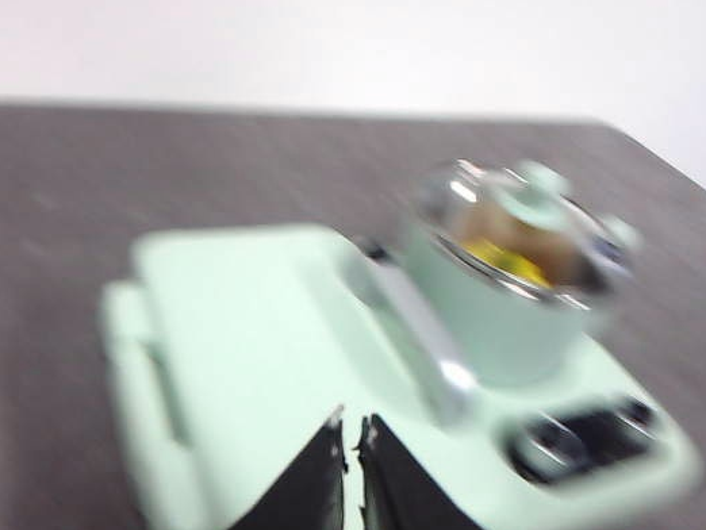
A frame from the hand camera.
From where the picture was taken, the knobs at (580,436) are about 41.2 cm away.
The spot at (460,333) has a depth from the camera of 42.0 cm.
A straight line from the spot at (460,333) to the knobs at (580,436) would be 10.6 cm long.
From the lens, the spot at (83,376) is about 42.7 cm away.
The camera depth at the spot at (491,203) is 44.3 cm.
